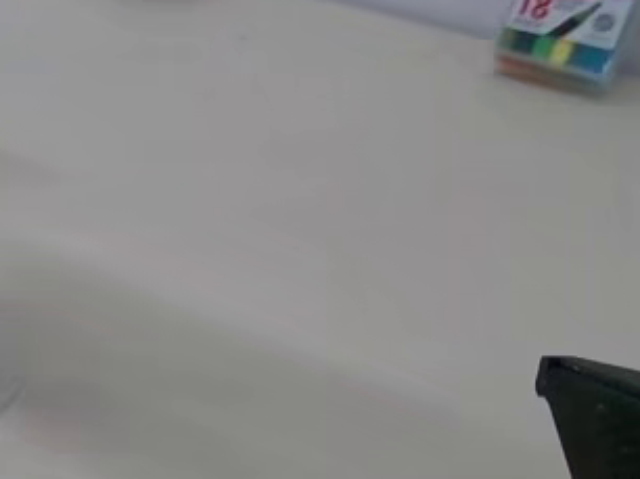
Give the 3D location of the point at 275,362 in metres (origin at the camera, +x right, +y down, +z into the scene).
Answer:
(-0.013, 0.036, 0.239)

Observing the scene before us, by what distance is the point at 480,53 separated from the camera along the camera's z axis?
57.9 centimetres

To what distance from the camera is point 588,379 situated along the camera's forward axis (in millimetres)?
97

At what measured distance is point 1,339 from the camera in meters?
0.22

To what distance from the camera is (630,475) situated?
0.09 metres

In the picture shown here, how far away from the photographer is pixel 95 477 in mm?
186

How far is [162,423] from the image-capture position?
207 millimetres

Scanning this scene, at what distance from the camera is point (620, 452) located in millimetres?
90

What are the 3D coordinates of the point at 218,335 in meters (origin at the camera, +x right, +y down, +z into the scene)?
(-0.031, 0.029, 0.245)

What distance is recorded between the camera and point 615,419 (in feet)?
0.30

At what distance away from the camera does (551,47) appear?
1.701 feet
